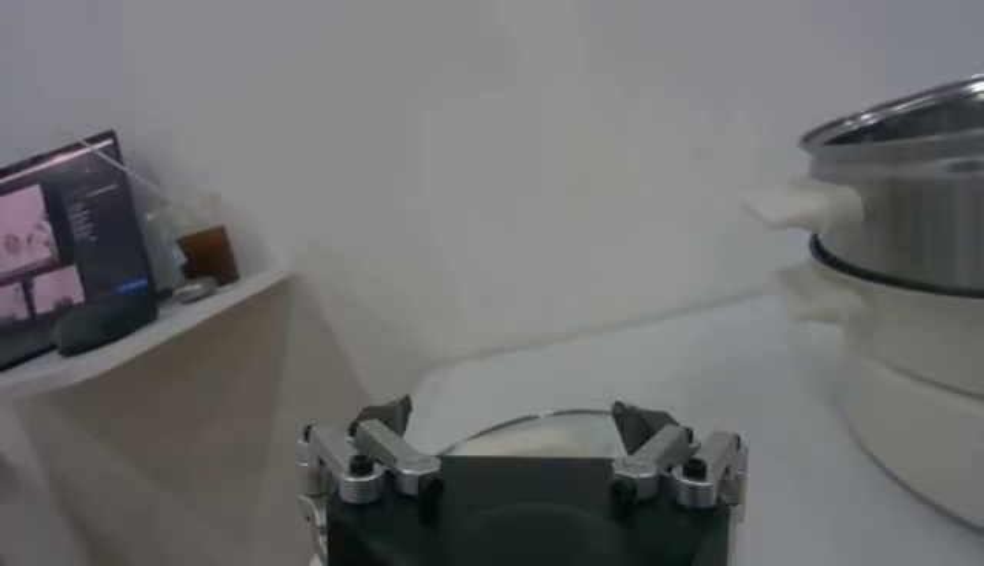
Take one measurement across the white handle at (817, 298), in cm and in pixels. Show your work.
Actual size ≈ 3.0 cm
Edge pixels: (803, 320), (829, 282)
Size in the image = √((829 − 803)² + (320 − 282)²) = 46 px
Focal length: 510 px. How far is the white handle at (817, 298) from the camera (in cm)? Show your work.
Distance from the camera = focal length × actual size ÷ size in the image = 510 × 3.0 ÷ 46 = 33.3 cm
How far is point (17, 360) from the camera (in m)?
0.573
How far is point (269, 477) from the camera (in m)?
0.877
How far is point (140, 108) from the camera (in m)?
0.740
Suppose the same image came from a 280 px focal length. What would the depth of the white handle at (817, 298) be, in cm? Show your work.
Distance from the camera = focal length × actual size ÷ size in the image = 280 × 3.0 ÷ 46 = 18.3 cm
